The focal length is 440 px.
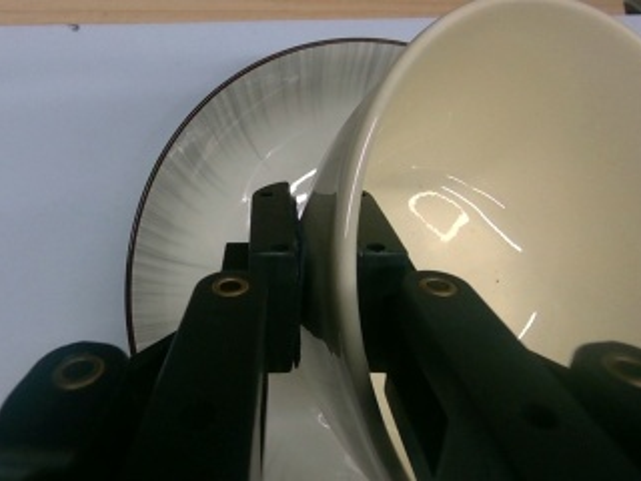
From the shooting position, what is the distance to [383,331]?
0.082 m

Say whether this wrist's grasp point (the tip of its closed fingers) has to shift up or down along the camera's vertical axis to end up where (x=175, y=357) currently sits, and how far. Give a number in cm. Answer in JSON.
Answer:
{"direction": "down", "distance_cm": 2.1}

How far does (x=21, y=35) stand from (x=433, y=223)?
17.2cm

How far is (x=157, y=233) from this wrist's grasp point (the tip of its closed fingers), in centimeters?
5.1

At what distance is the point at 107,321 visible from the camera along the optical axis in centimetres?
14.3

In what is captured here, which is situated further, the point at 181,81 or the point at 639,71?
the point at 181,81

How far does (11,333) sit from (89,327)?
2.4 cm

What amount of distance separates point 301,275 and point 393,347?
2.3 centimetres

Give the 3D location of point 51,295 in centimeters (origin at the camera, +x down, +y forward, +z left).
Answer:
(1.9, 13.9, 9.1)

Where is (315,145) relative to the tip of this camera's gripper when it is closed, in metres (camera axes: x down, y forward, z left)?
(-0.032, 0.062, -0.004)

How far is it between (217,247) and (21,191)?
72 millimetres

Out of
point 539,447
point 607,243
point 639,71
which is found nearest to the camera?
point 539,447

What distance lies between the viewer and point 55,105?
15.3cm

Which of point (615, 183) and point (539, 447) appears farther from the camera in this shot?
point (615, 183)

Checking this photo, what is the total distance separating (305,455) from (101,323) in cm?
8.2

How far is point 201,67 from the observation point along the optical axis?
17.5cm

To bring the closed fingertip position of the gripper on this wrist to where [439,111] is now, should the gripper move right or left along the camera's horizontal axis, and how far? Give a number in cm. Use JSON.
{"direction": "right", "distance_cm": 4.1}

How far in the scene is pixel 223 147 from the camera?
0.149 meters

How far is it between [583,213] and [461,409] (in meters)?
0.110

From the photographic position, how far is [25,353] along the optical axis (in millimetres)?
133

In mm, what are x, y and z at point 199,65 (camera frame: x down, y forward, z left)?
(-72, 175, 50)

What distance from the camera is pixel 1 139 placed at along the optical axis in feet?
0.472

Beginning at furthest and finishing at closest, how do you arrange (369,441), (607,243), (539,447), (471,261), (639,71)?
(471,261), (607,243), (639,71), (369,441), (539,447)

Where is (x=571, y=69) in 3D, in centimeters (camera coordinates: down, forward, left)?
(-4.4, 11.6, -6.3)

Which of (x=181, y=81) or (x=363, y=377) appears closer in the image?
(x=363, y=377)

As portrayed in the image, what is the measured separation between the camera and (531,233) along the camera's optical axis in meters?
0.154

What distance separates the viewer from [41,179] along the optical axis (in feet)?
0.477
